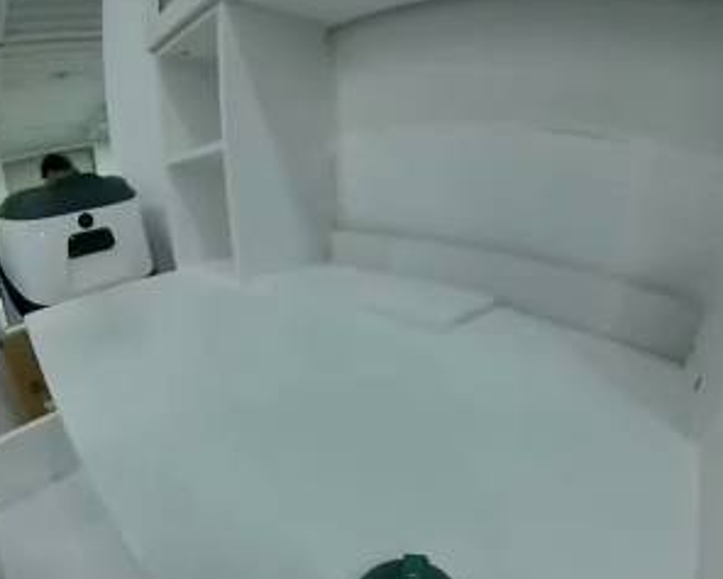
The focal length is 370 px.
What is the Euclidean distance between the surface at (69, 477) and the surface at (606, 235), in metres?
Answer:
0.79
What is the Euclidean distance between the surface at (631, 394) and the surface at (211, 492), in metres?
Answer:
0.41
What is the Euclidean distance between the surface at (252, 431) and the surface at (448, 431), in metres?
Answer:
0.15
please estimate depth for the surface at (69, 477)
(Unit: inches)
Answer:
14
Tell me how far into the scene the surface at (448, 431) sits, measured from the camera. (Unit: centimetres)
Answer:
26
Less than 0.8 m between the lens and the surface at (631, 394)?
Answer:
yes
